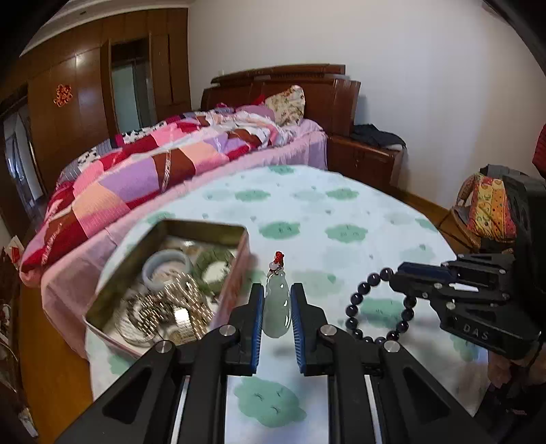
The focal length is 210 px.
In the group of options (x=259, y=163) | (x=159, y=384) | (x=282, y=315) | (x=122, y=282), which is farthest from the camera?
(x=259, y=163)

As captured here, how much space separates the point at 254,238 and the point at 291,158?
100.5 centimetres

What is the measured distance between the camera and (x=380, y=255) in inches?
11.10

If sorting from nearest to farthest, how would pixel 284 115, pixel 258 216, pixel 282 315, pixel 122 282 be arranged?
pixel 282 315 < pixel 122 282 < pixel 258 216 < pixel 284 115

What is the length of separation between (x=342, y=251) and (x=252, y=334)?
0.792 ft

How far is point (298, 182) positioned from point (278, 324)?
1.215 feet

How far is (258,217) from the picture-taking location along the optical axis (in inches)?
14.17

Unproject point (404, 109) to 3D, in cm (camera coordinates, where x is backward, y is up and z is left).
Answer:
(-117.3, 97.4, -99.5)

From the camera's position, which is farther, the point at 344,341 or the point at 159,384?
the point at 344,341

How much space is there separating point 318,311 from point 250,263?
0.197m

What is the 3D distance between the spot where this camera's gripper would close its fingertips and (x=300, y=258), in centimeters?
15.9

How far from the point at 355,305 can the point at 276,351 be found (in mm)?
93

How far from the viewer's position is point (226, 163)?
97.3 centimetres

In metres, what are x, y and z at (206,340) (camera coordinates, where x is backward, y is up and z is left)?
(-0.071, -0.041, 0.026)

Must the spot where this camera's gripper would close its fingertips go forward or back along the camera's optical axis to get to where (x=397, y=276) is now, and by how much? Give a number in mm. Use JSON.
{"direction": "forward", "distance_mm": 28}

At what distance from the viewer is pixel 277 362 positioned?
176 mm

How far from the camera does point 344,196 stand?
1.323 feet

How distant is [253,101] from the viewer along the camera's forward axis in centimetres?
177.8

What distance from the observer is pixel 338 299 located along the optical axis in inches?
9.16

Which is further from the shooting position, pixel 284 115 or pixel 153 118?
pixel 153 118

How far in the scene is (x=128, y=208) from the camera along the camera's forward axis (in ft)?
2.142

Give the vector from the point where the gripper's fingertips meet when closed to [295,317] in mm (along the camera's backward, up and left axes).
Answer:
(38, -4, -10)

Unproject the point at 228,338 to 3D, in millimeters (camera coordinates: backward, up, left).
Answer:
(-73, -40, 18)

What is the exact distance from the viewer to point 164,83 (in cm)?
220.2

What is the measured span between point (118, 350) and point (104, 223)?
0.640 metres

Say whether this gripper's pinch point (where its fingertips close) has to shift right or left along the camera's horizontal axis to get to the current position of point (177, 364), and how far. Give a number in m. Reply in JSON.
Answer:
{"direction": "left", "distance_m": 0.036}

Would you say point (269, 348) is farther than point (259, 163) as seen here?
No
